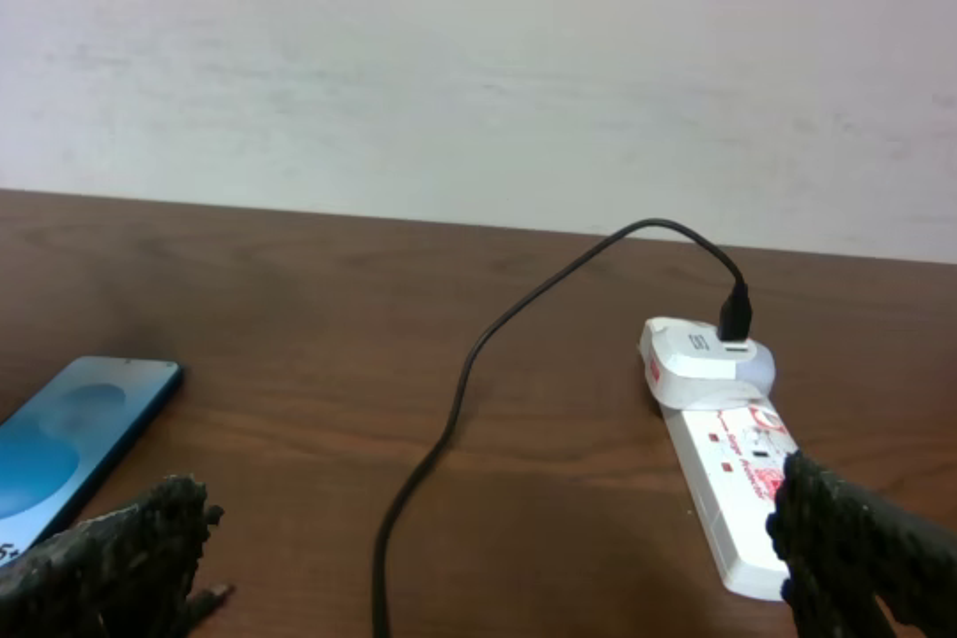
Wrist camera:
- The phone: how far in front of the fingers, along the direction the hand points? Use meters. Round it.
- 0.14 m.
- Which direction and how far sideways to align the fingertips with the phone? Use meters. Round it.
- 0.22 m to the left.
